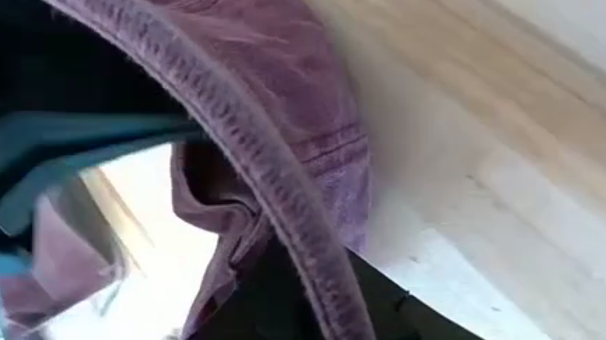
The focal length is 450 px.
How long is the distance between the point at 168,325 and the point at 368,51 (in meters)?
0.280

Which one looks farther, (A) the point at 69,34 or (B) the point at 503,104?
(B) the point at 503,104

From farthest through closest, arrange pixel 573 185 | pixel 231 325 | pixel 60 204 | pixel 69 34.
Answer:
pixel 60 204 > pixel 573 185 > pixel 69 34 > pixel 231 325

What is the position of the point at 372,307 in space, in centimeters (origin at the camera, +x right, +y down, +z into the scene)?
(1.1, 2.1, 7.1)

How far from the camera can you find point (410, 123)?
0.176 metres

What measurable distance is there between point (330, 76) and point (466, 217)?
0.073 m

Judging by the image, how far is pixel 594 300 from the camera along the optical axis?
0.503 feet

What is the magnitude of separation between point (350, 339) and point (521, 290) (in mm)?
128

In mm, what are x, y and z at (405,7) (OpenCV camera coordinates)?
(36, -58, 165)

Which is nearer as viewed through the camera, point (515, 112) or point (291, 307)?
point (291, 307)

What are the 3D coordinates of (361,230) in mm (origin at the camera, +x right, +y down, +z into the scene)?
(23, 24, 185)

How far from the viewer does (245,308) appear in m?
0.068

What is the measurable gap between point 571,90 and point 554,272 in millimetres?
62

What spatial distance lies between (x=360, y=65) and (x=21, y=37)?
11.8cm

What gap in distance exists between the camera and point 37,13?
0.118 metres

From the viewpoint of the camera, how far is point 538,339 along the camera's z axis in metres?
0.169

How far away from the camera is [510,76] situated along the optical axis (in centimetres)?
15.0

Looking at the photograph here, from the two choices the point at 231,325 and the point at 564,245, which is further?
the point at 564,245

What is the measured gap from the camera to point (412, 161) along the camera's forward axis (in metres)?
0.181

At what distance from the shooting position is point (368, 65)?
18.0 cm

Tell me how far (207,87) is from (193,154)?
0.291 feet

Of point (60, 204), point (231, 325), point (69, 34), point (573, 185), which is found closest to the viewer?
point (231, 325)

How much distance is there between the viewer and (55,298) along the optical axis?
349 mm
